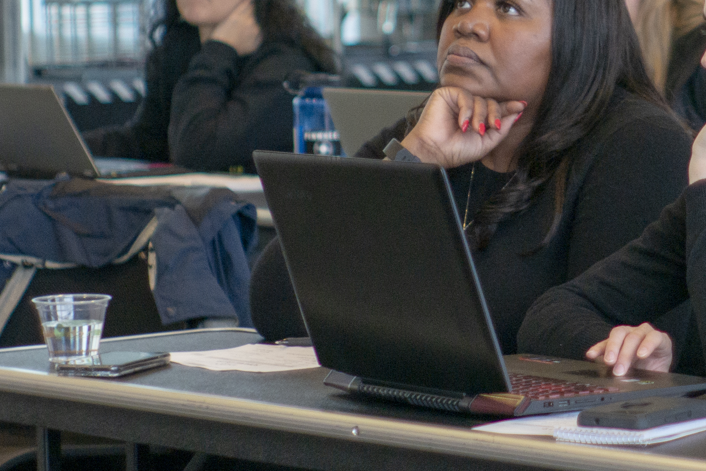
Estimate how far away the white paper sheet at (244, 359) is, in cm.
431.2
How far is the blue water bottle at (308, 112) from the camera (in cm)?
851.6
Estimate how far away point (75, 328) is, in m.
4.223
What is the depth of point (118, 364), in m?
4.164
